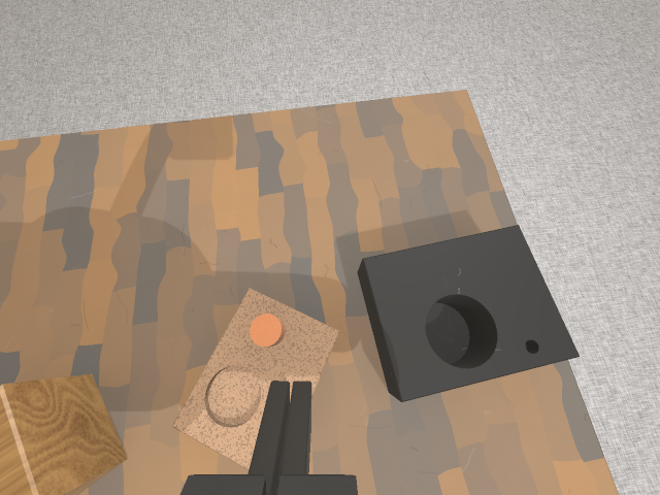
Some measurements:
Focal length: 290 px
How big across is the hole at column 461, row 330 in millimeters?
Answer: 31 mm
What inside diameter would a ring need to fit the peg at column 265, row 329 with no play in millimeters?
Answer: 14 mm
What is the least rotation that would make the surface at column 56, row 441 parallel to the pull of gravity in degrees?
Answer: 0 deg
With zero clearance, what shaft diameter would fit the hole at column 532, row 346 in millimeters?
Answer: 6 mm
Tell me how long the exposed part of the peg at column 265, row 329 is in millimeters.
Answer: 11 mm
